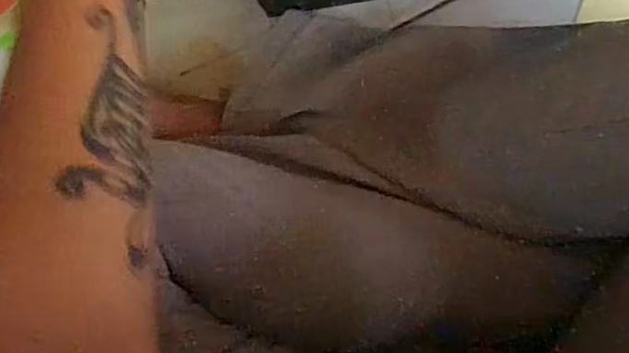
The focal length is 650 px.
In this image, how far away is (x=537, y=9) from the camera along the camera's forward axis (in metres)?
0.483

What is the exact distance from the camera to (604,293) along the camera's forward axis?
0.364 metres

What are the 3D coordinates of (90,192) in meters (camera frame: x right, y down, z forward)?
(-0.089, 0.006, 0.250)

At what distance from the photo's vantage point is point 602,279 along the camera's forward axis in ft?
1.196

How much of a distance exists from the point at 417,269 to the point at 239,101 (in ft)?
0.515

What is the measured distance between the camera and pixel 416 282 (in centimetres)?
39.6

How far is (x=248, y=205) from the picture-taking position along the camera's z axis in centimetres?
38.0

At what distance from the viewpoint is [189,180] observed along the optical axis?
36.2 centimetres

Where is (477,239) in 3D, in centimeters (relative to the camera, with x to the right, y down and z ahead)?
(9.2, 3.4, 39.1)

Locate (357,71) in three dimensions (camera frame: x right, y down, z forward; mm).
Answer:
(28, -73, 439)

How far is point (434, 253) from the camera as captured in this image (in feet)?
1.300

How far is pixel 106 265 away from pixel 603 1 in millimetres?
401

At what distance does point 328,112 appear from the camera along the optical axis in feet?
1.402

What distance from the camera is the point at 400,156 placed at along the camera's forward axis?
1.345 feet

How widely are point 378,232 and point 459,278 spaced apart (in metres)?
0.052

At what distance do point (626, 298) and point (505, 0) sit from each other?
23.0 centimetres
